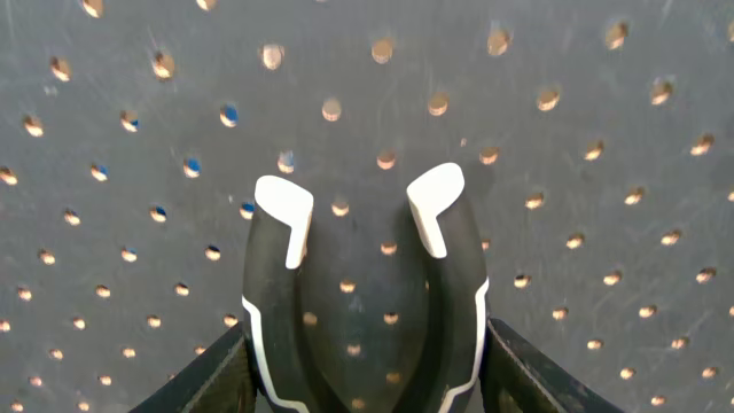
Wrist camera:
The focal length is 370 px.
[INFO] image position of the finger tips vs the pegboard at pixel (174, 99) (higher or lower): lower
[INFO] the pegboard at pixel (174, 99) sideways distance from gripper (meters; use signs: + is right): -0.046
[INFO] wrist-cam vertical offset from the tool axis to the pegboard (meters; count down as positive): -0.058
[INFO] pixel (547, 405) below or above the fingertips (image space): below
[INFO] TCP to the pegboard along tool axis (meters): 0.019
